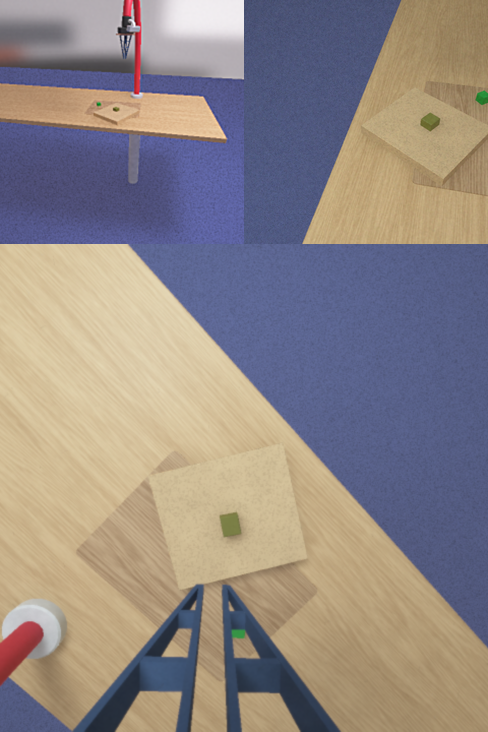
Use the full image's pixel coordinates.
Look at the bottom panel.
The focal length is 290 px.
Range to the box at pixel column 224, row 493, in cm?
The camera is 43.1 centimeters from the box at pixel column 224, row 493.
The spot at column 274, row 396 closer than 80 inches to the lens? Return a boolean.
true
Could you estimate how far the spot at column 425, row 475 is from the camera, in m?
It's 1.360 meters away.
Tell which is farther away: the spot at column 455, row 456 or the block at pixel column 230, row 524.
It would be the spot at column 455, row 456.
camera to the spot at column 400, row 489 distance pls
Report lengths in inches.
The depth is 53.3 inches.
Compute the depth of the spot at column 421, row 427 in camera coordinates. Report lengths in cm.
Approximately 133.1 centimeters.
